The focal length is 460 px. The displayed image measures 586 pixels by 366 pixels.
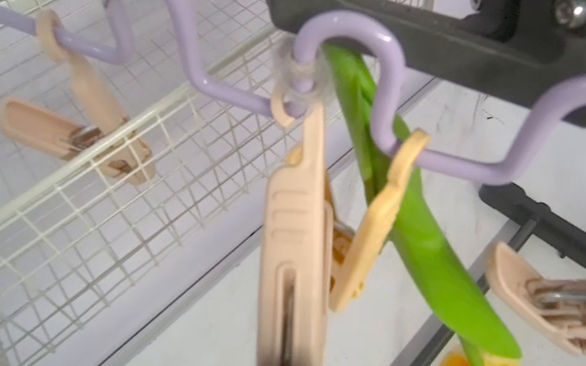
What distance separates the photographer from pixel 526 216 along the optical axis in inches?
21.32

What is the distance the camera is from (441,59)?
104 mm

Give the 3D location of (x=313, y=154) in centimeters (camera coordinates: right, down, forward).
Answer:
(0.4, -0.6, 10.3)

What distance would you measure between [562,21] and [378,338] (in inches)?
17.43

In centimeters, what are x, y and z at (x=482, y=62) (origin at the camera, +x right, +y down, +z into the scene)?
(4.3, -2.6, 10.3)

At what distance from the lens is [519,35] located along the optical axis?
0.108m

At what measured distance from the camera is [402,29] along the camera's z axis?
0.102m

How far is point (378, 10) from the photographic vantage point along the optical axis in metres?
0.101

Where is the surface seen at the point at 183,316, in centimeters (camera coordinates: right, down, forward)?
(-12.5, 13.8, 53.3)

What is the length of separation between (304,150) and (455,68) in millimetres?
39

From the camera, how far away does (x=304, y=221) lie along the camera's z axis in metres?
0.103

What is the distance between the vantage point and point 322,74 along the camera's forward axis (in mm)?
106

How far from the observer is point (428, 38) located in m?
0.102

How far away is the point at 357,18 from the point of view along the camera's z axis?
94 millimetres

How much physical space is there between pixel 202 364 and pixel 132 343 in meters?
0.089
